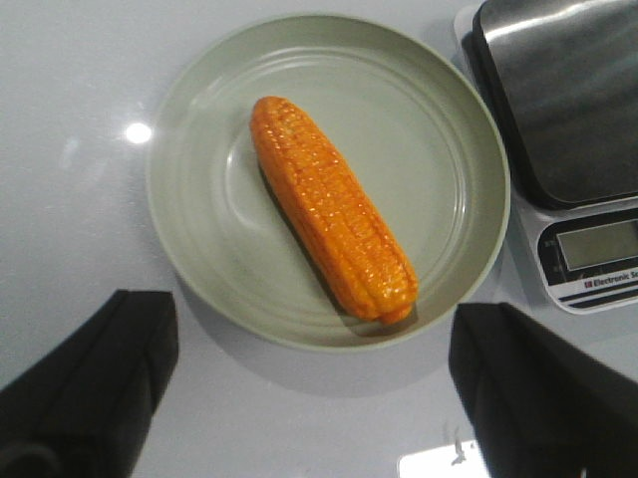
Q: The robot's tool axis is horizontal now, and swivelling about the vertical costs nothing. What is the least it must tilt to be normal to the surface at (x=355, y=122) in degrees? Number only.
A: 87
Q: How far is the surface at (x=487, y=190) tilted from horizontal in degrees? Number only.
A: 51
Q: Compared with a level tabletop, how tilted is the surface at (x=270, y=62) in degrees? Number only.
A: 28
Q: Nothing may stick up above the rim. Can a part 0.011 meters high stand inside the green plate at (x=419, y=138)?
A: Yes.
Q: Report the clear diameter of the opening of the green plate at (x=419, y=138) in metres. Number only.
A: 0.191
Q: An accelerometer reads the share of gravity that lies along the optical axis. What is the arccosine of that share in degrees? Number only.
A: 18
